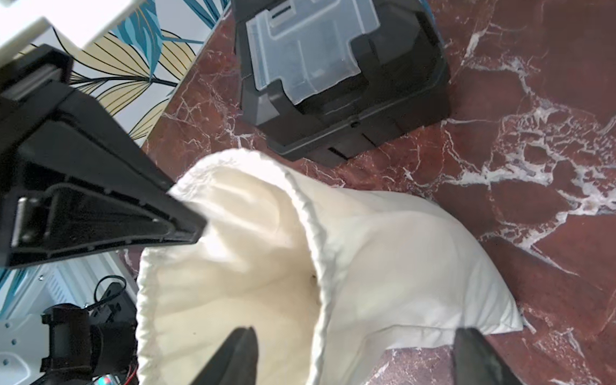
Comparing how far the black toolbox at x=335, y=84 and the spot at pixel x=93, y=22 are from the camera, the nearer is the spot at pixel x=93, y=22.
